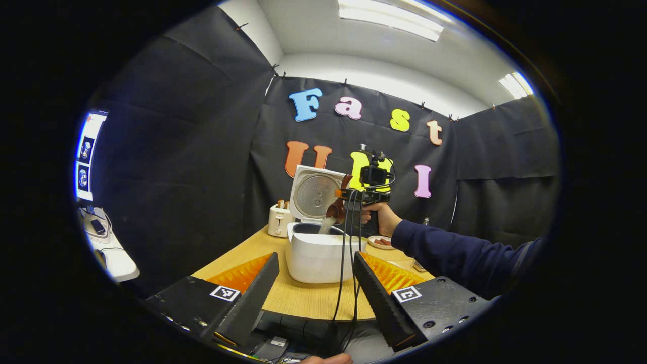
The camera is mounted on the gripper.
Operator: How far is the wooden spoon at (337, 209) to the light wood table at (303, 301) in metres? Just the number.
Robot: 0.302
Operator: Work out how much farther the wooden spoon at (337, 209) lies from the camera than the rice cooker at (319, 255) does. Answer in metres. Just the number.
Robot: 0.077
Operator: Which has more distance from the camera: the point at (255, 172) or the light wood table at (303, 301)?
Robot: point at (255, 172)
